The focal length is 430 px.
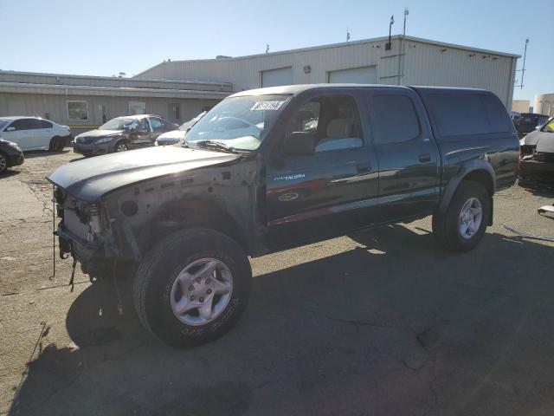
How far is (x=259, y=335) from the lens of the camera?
11.5ft

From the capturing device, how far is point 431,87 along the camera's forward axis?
5230 mm

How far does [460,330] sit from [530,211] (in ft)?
17.2

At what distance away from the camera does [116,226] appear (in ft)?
9.96

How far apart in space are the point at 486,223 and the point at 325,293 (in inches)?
107

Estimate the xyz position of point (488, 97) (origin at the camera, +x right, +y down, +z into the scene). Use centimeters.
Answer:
(286, -149, 580)

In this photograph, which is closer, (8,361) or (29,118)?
(8,361)

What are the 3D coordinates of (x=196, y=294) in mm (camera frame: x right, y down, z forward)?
(-623, 663, 3299)

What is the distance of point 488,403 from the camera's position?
2.66 m

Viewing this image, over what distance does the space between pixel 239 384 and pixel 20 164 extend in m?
12.3

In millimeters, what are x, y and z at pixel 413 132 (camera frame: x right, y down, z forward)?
(1532, -851, 4812)

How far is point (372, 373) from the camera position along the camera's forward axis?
9.77 feet

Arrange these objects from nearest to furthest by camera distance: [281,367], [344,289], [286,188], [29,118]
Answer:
[281,367] → [286,188] → [344,289] → [29,118]

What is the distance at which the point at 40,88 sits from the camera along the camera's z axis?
23312 mm

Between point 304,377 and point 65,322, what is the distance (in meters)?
2.16

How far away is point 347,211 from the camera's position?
421 centimetres

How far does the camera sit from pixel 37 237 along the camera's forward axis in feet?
19.8

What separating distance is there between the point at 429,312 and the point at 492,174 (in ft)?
8.48

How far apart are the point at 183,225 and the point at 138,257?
512 millimetres

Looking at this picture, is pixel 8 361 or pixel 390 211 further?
pixel 390 211

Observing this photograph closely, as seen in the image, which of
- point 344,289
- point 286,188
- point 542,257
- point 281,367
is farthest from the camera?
point 542,257

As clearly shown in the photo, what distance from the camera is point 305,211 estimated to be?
153 inches

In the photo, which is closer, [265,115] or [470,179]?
[265,115]
